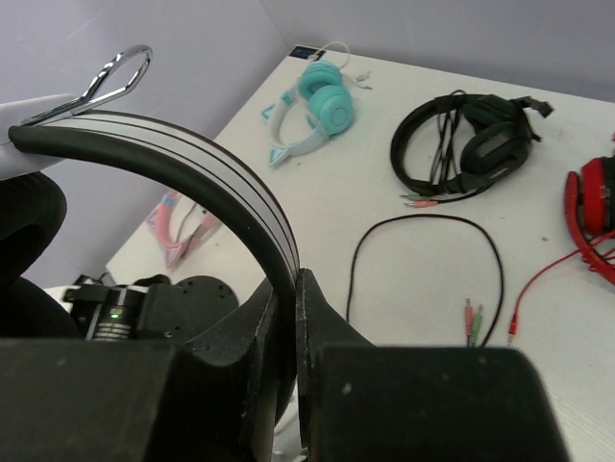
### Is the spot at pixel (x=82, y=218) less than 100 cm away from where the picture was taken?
Yes

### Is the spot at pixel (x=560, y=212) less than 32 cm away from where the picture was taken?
No

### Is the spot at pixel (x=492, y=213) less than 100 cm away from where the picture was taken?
Yes

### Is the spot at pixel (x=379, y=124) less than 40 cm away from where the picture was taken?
No

